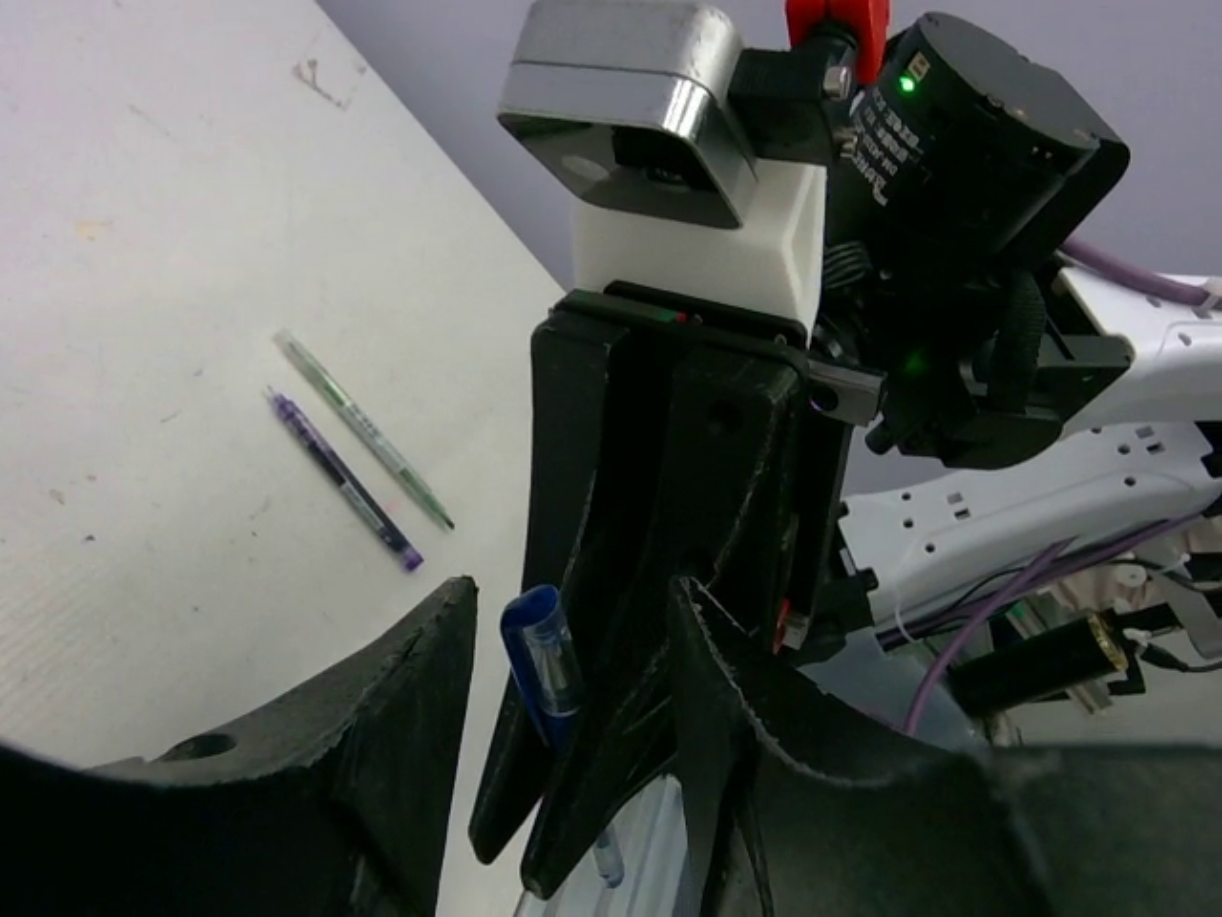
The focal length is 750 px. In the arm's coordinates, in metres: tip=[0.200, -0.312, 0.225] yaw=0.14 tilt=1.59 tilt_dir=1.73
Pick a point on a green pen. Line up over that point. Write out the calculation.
Green pen: at (316, 373)
Going straight down, the gripper lands at: (561, 600)
Offset right in the picture ≈ -0.022 m
Offset up in the picture ≈ 0.238 m
Picture right, in the arm's axes = (cos(yaw), sin(yaw)) = (cos(0.14), sin(0.14)) = (0.990, 0.140)
Picture up, in the arm's axes = (-sin(yaw), cos(yaw)) = (-0.140, 0.990)
Move = offset right × picture right + offset up × picture up = -0.022 × (0.990, 0.140) + 0.238 × (-0.140, 0.990) = (-0.055, 0.233) m
Target = tip + move = (0.200, -0.312) + (-0.055, 0.233) = (0.145, -0.079) m
Distance to move = √((-0.055)² + 0.233²) = 0.239 m
Already lined up (within 0.02 m)? 0.239 ≥ 0.02, so no
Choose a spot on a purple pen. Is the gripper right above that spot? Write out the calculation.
Purple pen: at (308, 434)
Going straight down, the gripper lands at: (561, 600)
Offset right in the picture ≈ -0.013 m
Offset up in the picture ≈ 0.195 m
Picture right, in the arm's axes = (cos(yaw), sin(yaw)) = (cos(0.14), sin(0.14)) = (0.990, 0.140)
Picture up, in the arm's axes = (-sin(yaw), cos(yaw)) = (-0.140, 0.990)
Move = offset right × picture right + offset up × picture up = -0.013 × (0.990, 0.140) + 0.195 × (-0.140, 0.990) = (-0.040, 0.191) m
Target = tip + move = (0.200, -0.312) + (-0.040, 0.191) = (0.160, -0.121) m
Distance to move = √((-0.040)² + 0.191²) = 0.195 m
Lined up (within 0.02 m)? 0.195 ≥ 0.02, so no
